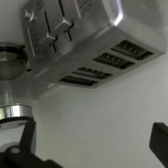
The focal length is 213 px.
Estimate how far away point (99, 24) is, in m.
0.401
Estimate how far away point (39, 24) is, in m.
0.512
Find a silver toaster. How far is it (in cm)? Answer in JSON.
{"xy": [89, 43], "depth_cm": 43.4}
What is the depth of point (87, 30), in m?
0.421
